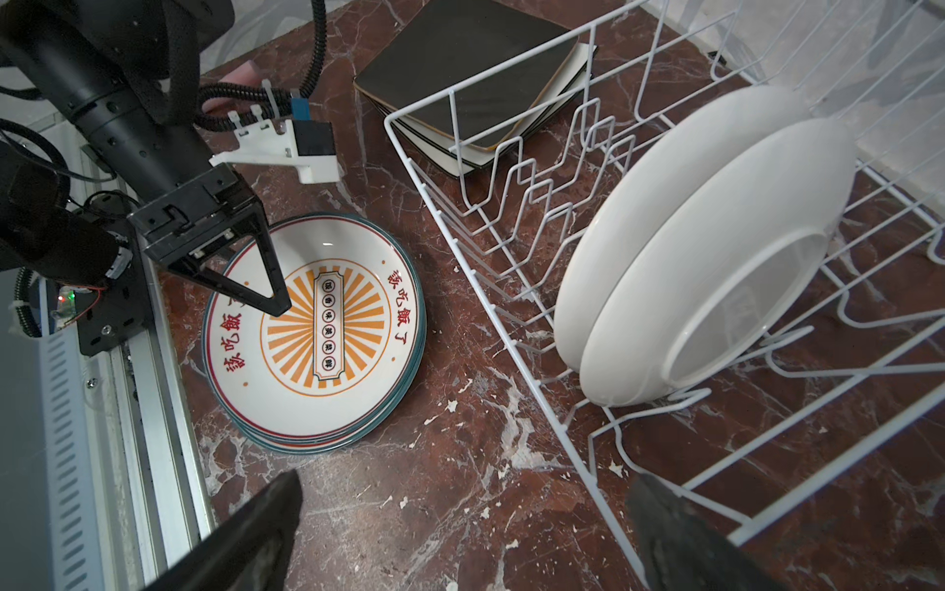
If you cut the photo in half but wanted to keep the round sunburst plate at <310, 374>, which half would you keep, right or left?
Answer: Left
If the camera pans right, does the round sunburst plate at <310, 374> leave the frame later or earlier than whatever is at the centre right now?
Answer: Earlier
